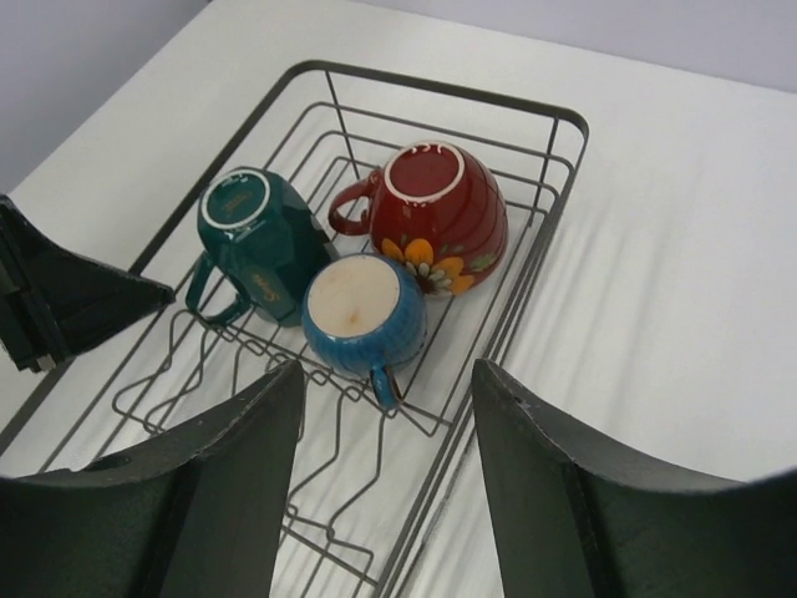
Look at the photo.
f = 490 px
Rotate this image 180 degrees: would the dark-blue cup @ [364, 314] then appear higher than the red patterned cup @ [436, 214]?
A: no
B: yes
B
To crop the red patterned cup @ [436, 214] out of this picture while leaving the teal mug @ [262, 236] in, which edge, right or left, should the crop come from?
A: left
B: right
B
Is it wrong to say that the red patterned cup @ [436, 214] sits left of the teal mug from the camera's point of view?
A: no
B: yes
B
